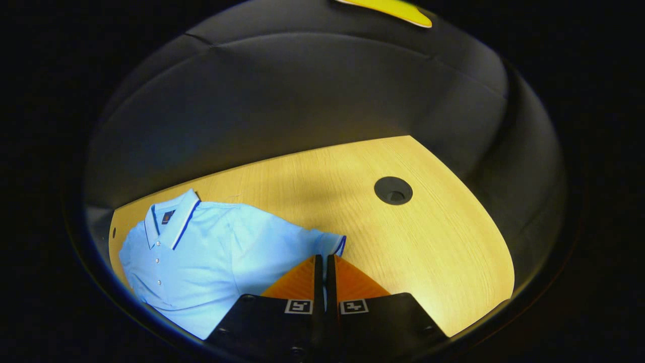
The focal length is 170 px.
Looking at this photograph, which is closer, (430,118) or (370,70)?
(370,70)

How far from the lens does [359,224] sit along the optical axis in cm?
16.8

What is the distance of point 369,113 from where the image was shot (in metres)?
0.232

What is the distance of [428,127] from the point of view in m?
0.275

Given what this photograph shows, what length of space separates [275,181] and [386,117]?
0.224 metres

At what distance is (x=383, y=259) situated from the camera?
0.440ft

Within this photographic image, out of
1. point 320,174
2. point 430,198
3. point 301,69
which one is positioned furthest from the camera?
point 320,174

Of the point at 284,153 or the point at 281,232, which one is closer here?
the point at 281,232

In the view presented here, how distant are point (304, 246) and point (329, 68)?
23.6cm

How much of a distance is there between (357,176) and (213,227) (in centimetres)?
21.9

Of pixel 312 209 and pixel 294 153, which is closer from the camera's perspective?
pixel 312 209

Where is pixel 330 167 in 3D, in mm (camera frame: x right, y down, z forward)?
(11, -31, 242)

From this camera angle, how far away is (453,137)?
28.3 cm

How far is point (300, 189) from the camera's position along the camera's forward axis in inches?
8.49

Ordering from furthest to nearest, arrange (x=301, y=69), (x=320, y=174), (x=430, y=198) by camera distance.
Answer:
1. (x=320, y=174)
2. (x=430, y=198)
3. (x=301, y=69)

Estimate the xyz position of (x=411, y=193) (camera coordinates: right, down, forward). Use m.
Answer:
(0.118, 0.012, 0.191)

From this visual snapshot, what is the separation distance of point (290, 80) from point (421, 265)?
10.89 inches

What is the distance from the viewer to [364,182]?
8.42 inches

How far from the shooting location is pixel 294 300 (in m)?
0.064

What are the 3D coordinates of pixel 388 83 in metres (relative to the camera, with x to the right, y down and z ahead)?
(0.096, -0.170, 0.176)

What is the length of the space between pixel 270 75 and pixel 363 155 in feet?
0.645

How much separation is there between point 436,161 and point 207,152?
399 millimetres

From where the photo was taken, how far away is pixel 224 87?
13.3 centimetres
